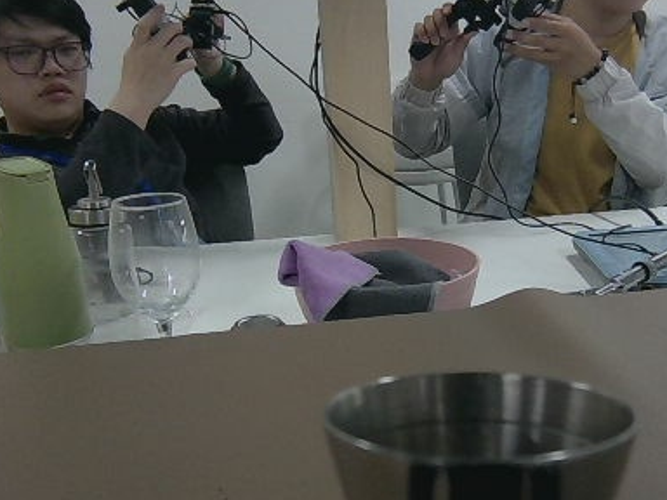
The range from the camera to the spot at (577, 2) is 1.446 meters.
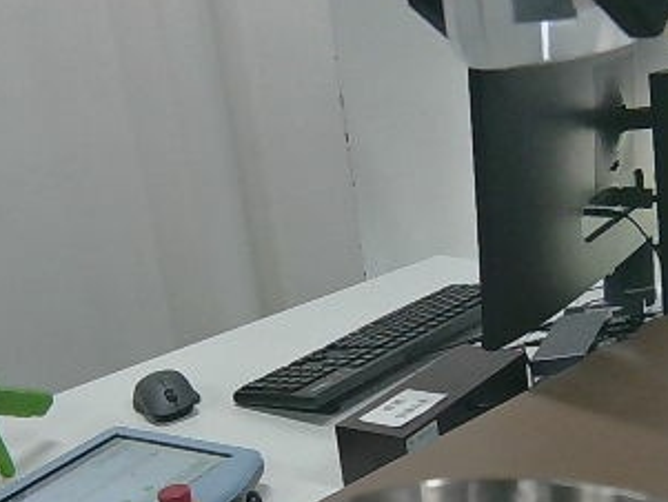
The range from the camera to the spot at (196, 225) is 2.667 meters.
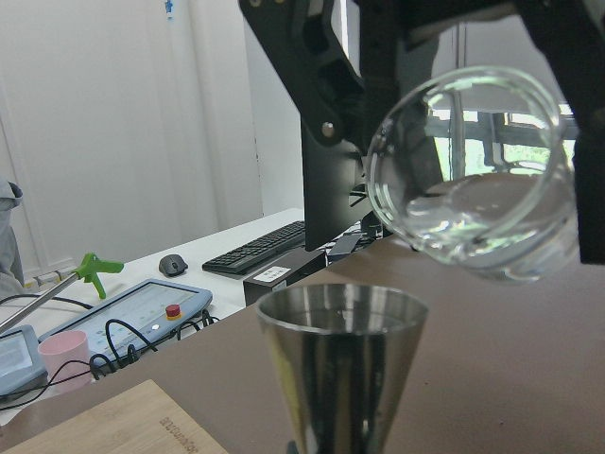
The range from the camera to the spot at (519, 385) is 0.526 meters.
